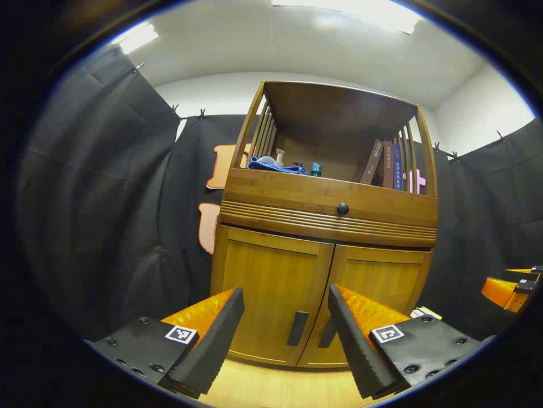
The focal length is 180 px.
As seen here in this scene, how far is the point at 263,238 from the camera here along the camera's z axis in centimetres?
39.5

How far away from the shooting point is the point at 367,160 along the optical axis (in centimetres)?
73.8

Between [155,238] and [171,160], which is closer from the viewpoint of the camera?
[155,238]

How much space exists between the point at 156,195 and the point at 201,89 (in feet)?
3.857

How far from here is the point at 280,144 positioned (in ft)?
2.717

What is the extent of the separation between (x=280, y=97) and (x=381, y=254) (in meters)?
0.696

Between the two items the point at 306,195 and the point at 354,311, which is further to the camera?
the point at 306,195

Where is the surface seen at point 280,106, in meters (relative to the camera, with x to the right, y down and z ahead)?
(0.029, -0.464, 0.661)

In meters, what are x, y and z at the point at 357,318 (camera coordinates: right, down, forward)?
(0.050, 0.078, 0.079)

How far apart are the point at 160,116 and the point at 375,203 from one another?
1.286 m

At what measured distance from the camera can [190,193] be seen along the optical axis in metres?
1.073

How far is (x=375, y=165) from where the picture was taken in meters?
0.561

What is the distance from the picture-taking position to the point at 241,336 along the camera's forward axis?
0.371 meters

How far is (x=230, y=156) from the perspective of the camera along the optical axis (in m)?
1.052

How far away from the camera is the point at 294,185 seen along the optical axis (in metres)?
0.403

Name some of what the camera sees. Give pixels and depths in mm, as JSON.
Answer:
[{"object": "shoe cabinet", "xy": [320, 249], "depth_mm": 366}]

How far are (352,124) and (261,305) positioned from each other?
0.833m

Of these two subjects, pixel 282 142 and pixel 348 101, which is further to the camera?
pixel 282 142
